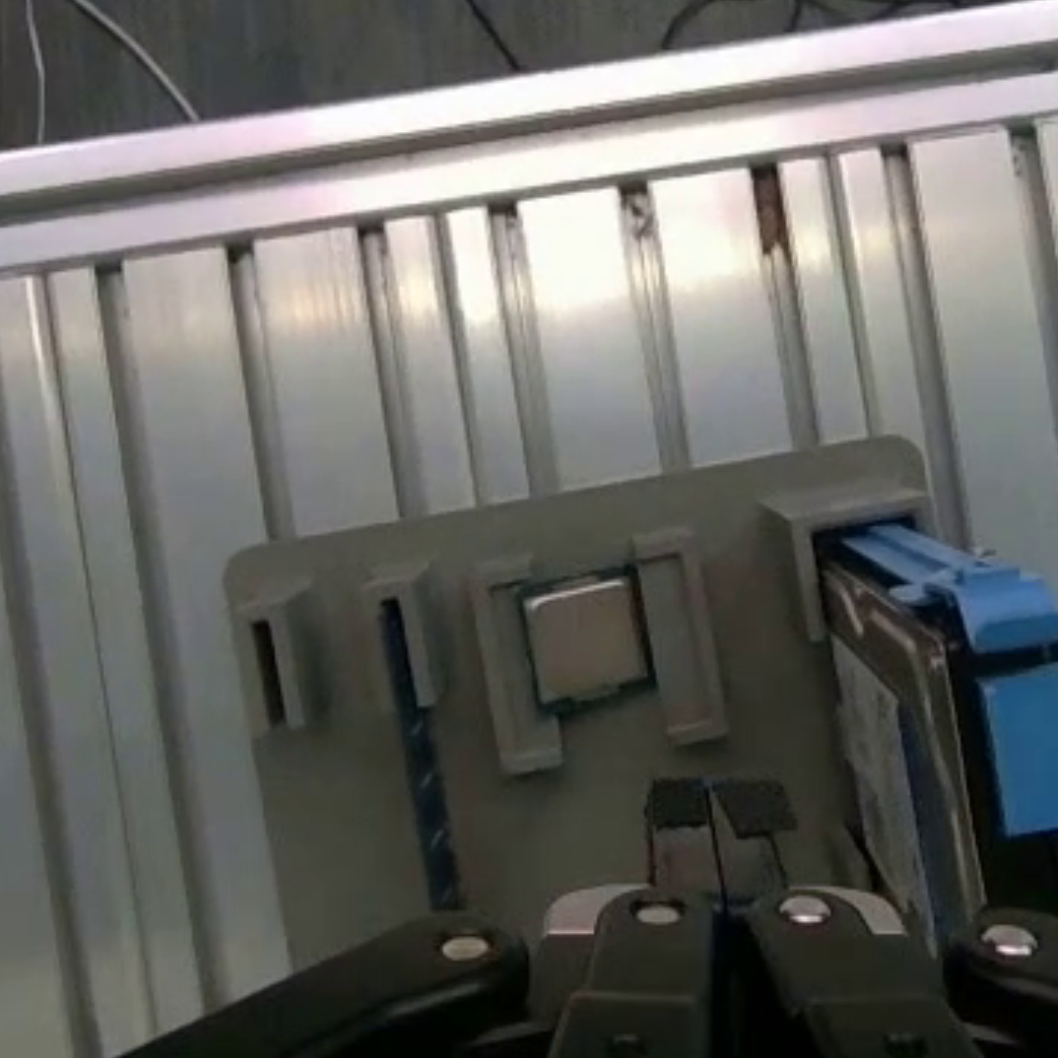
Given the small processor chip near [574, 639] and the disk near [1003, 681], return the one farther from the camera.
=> The small processor chip
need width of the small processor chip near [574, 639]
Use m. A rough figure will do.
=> 0.03 meters
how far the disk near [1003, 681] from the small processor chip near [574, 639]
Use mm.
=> 161 millimeters
